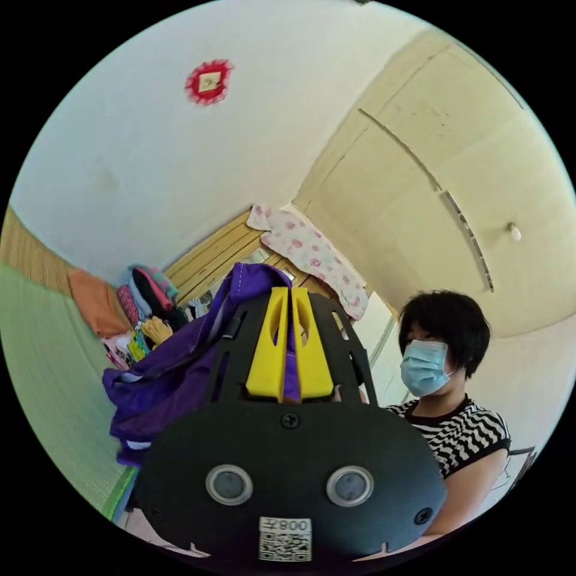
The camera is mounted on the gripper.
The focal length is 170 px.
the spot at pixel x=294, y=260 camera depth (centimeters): 207
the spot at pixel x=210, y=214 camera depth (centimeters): 161
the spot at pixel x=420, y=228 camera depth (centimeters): 191
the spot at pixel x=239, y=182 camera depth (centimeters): 149
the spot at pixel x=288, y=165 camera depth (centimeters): 182
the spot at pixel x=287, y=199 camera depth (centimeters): 281
